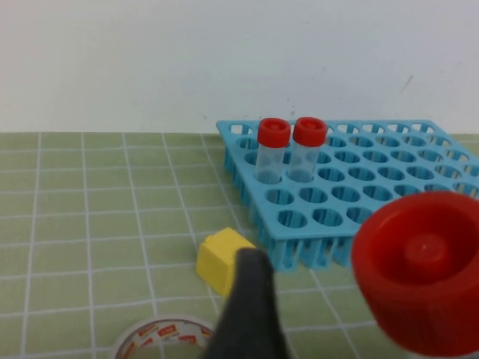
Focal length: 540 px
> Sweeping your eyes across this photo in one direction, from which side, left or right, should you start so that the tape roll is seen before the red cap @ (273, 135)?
left
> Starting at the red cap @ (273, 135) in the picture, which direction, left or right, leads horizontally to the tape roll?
left
